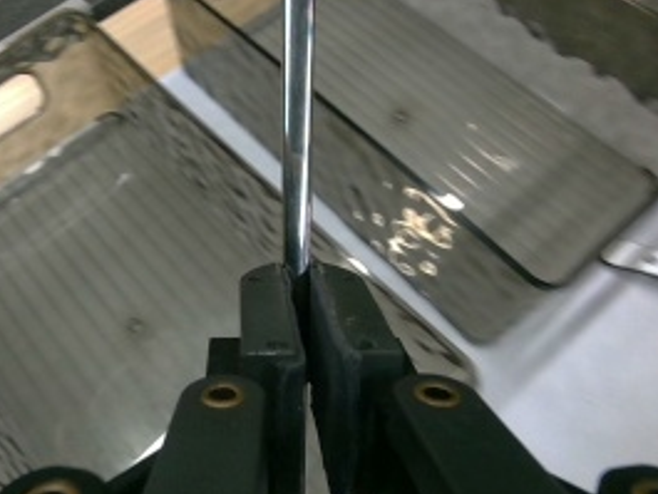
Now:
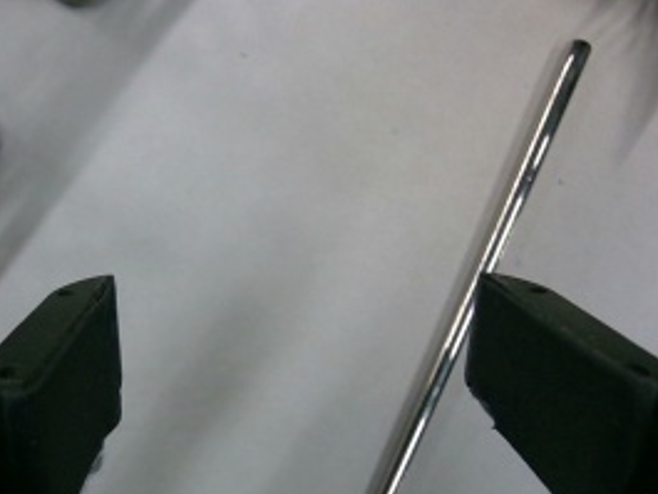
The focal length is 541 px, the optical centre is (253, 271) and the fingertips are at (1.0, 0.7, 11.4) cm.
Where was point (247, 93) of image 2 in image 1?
[592, 430]
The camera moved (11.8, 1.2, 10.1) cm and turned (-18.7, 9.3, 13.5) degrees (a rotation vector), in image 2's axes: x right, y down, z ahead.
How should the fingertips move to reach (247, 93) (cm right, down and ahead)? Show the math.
In image 1: (592, 430)
Lens distortion: small
Corrected for the turn = (592, 430) rotated by (18.7, -9.3, -13.5) degrees = (480, 180)
Parallax in x = 480 − 247 = 233 px
Pixels from centre = 480 − 253 = 227 px
Depth = (focal length × move right − pixels from centre × move ahead) / parallax = (541 × 11.8 − 227 × 10.1) / 233 = (6383.8 − 2292.7) / 233 = 4091.1 / 233 = 17.6 cm
Right of the camera = (x − centre x) × depth / focal length = (247 − 253) × 17.6 / 541 = -0.2 cm
Down from the camera = (y − centre y) × depth / focal length = (93 − 271) × 17.6 / 541 = -5.8 cm
From the fingertips = (right, down, depth) − fingertips = (-0.2, -5.8, 17.6) − (1.0, 0.7, 11.4) = (-1.2, -6.5, 6.2) cm
Between the fingers? no
